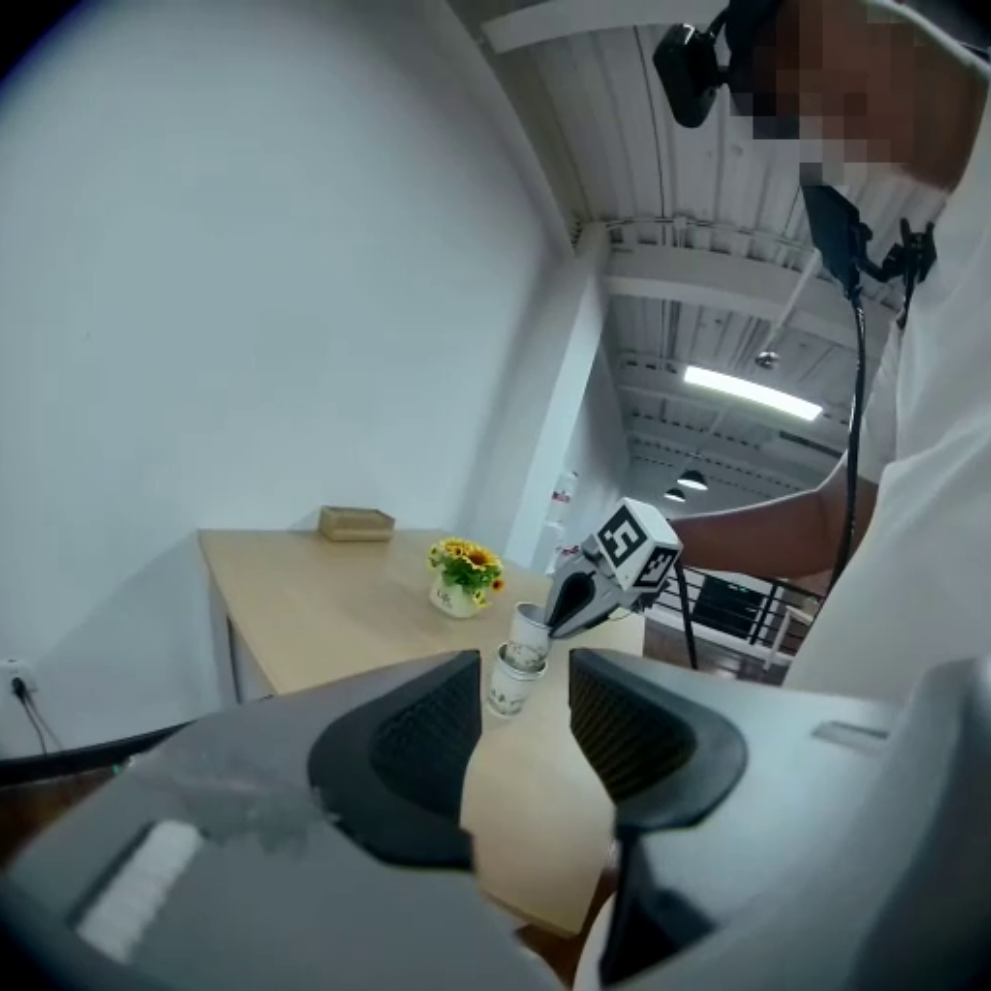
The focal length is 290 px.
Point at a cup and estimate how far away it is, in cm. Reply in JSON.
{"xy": [531, 635], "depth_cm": 36.1}
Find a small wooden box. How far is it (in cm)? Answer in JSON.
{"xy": [337, 521], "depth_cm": 80.3}
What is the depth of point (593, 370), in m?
2.489
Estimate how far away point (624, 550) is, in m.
0.300
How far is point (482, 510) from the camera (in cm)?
160.8
